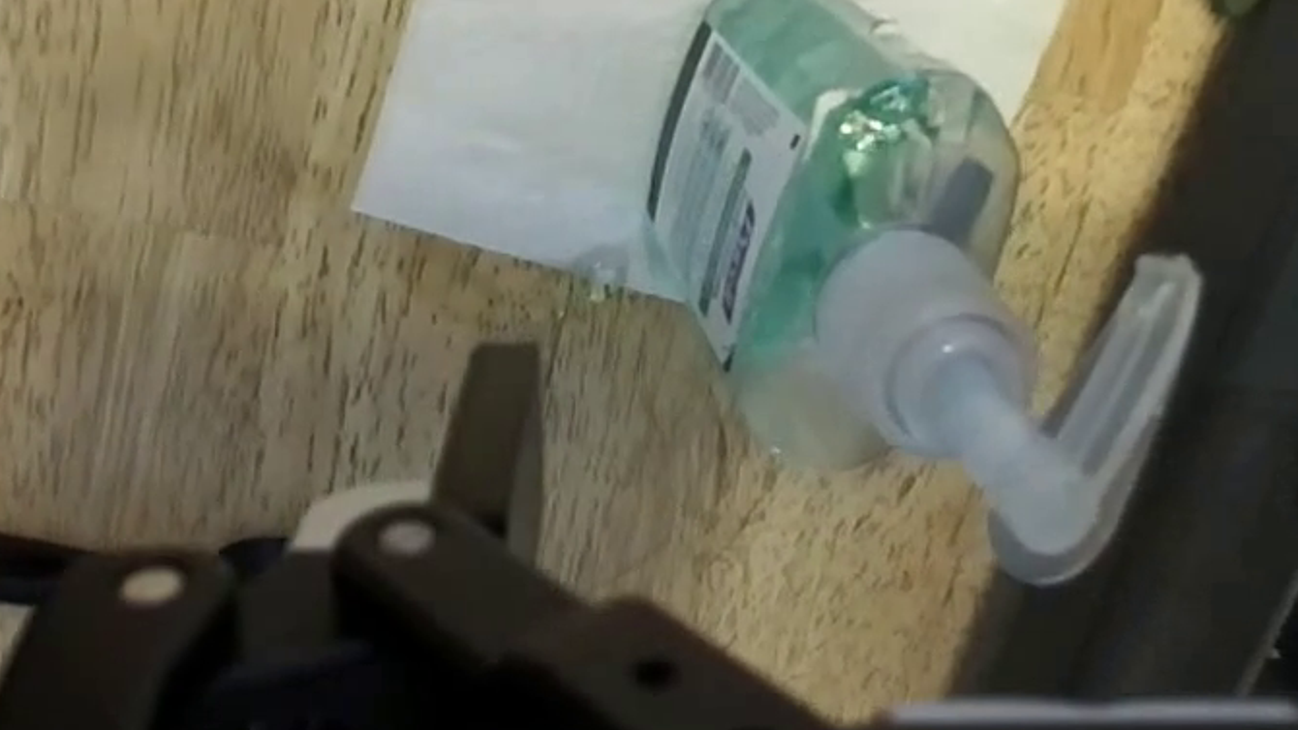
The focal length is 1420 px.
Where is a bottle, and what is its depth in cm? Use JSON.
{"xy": [830, 206], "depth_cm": 23.0}
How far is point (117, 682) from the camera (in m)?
0.096
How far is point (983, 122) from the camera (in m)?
0.235
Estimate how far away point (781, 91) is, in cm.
25.2
